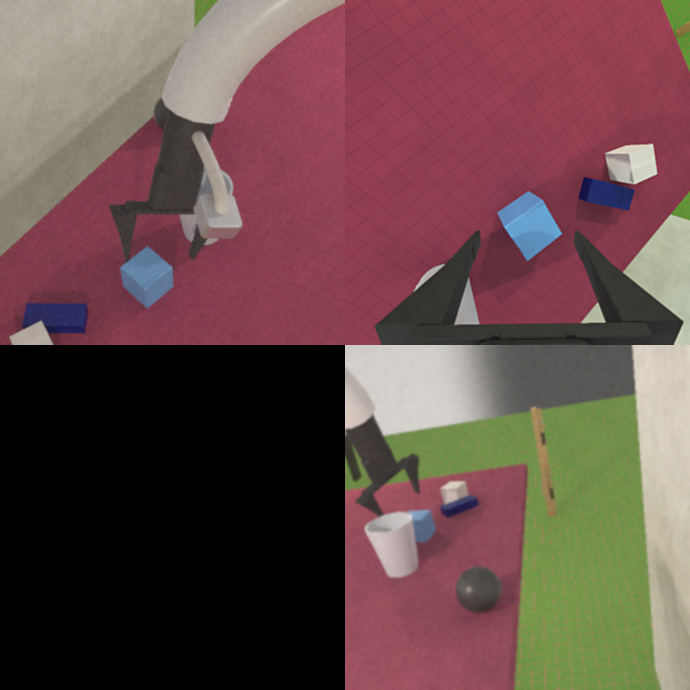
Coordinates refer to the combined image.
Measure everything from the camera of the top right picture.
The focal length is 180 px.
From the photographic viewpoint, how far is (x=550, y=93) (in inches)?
9.02

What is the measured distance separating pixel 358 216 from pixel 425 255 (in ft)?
0.26

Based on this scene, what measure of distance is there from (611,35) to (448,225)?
0.33 meters

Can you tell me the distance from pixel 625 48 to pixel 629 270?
2.081 feet

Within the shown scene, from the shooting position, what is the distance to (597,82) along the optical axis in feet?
0.80

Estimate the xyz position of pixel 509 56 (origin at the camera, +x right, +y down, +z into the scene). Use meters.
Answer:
(-0.008, -0.137, 0.211)

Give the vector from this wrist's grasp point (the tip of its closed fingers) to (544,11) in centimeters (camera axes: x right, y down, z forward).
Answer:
(2.3, -25.4, 5.6)

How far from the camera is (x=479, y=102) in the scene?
0.683 feet

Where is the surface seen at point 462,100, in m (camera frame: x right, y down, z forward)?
(-0.061, -0.081, 0.203)

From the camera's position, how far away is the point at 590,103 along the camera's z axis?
0.25 meters

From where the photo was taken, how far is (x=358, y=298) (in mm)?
198

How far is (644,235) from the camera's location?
300 mm

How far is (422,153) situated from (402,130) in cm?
2.9

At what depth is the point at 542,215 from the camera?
0.19m

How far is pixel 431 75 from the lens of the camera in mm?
193

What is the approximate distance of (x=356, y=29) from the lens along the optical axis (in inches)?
6.85

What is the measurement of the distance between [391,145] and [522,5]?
217 mm

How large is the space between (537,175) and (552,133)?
2.35 inches

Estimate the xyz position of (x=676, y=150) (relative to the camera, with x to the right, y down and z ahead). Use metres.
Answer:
(0.281, -0.039, 0.300)
